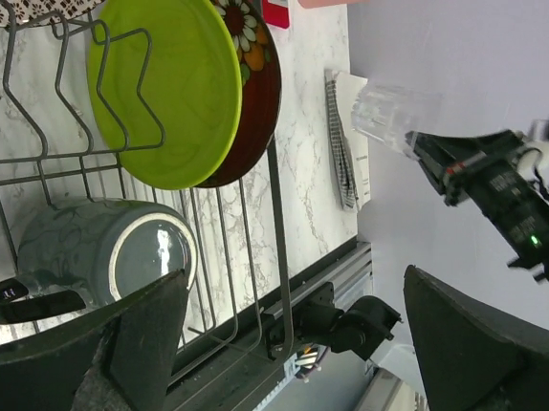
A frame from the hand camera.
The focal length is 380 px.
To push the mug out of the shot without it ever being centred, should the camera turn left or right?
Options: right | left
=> right
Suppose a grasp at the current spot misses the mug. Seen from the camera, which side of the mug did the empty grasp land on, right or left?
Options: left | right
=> right
